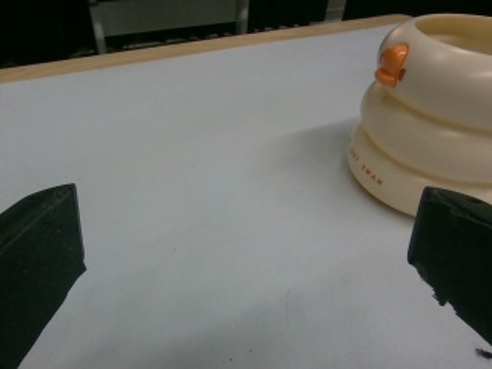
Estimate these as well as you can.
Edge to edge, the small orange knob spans 0.5 inches.
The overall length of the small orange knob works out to 0.9 inches.
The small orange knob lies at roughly 7.0 inches from the camera.
